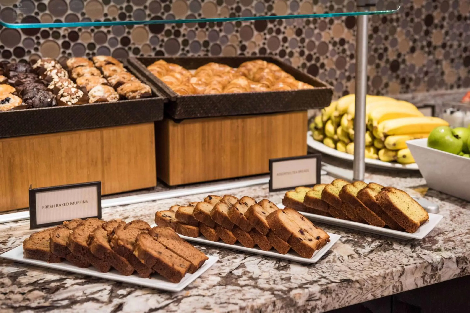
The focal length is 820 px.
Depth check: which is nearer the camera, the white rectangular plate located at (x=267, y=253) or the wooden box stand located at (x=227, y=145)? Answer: the white rectangular plate
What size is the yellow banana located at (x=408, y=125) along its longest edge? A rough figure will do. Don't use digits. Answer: eighteen centimetres
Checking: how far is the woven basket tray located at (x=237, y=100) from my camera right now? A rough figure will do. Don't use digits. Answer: one hundred eighty-five centimetres
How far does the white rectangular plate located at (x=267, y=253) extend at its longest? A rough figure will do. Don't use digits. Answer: thirty-three centimetres
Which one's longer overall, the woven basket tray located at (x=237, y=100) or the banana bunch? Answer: the woven basket tray
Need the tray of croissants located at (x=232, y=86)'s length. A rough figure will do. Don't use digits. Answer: forty-eight centimetres
